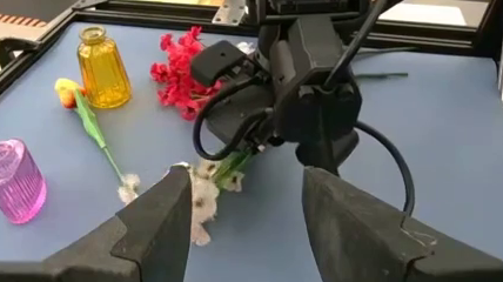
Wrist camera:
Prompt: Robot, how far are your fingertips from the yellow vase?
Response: 445 mm.

